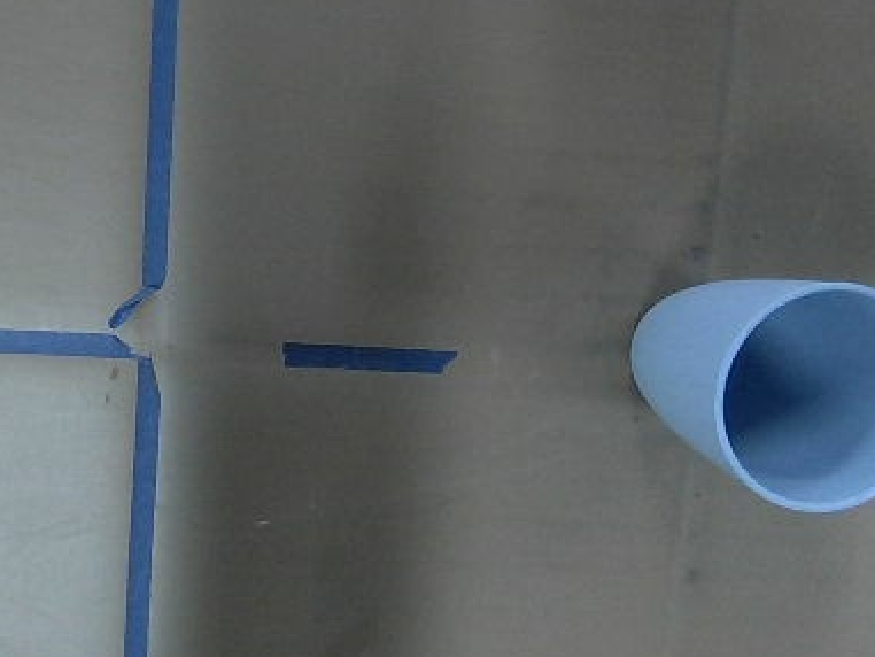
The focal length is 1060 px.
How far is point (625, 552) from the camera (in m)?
0.472
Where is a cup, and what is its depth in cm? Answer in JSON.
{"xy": [800, 384], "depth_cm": 42.9}
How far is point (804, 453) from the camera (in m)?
0.405
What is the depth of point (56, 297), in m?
0.442
